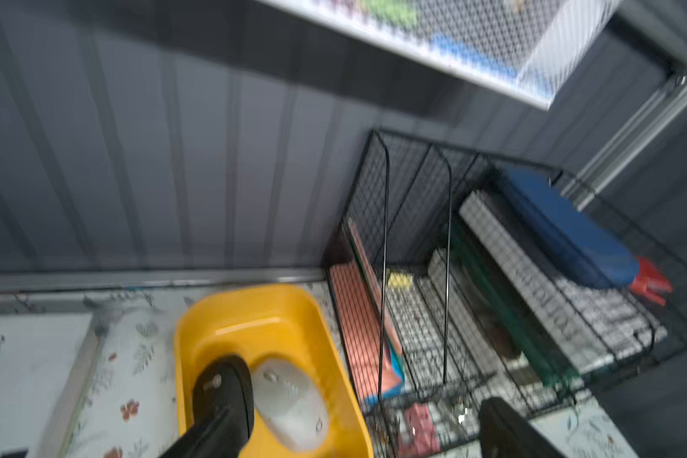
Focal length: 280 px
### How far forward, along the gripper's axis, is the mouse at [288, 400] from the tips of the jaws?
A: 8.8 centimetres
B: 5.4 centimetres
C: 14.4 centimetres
C

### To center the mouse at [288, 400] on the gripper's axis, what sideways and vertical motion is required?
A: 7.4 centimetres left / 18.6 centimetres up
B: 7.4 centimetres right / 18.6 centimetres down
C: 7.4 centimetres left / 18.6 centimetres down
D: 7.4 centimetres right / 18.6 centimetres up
C

